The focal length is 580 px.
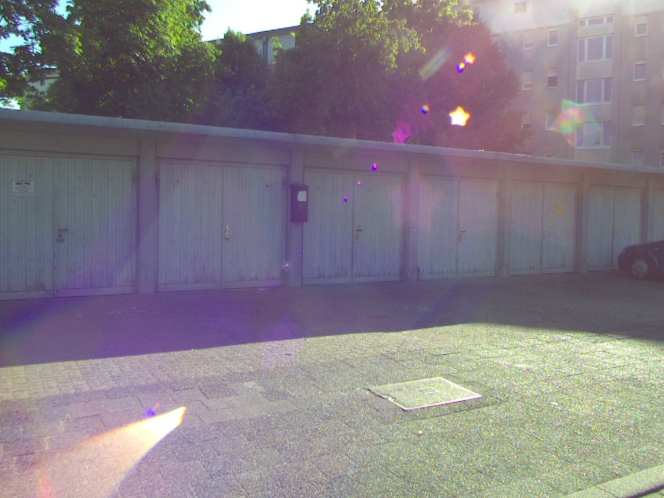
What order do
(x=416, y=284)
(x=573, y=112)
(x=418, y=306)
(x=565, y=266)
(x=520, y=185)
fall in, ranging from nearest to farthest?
1. (x=418, y=306)
2. (x=416, y=284)
3. (x=520, y=185)
4. (x=565, y=266)
5. (x=573, y=112)

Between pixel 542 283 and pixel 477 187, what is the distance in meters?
2.55

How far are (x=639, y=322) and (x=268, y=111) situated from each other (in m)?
15.4

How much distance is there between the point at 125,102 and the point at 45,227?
925 cm

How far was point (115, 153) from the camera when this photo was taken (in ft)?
31.4

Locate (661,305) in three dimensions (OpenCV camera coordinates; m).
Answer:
(5.44, 0.89, 9.91)

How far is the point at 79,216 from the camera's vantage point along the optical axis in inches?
369

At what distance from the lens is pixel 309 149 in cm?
1130

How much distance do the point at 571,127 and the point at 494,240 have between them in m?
27.9

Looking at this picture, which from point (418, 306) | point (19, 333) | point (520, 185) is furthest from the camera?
point (520, 185)

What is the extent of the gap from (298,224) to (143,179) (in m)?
3.05

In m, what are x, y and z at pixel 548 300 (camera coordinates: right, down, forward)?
(3.80, 0.86, 10.46)

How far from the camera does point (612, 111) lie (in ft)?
122

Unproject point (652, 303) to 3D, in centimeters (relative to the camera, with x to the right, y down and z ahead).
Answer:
(540, 87, 1012)

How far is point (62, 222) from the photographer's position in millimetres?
9246

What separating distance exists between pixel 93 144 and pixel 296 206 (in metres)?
3.69

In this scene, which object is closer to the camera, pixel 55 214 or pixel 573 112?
pixel 55 214

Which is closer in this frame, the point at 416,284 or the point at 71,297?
the point at 71,297

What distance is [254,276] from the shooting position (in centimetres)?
1099

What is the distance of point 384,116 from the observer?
21.3 metres

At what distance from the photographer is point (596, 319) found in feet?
27.8

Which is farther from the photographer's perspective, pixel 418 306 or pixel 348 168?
pixel 348 168

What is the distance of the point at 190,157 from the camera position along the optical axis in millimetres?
10221
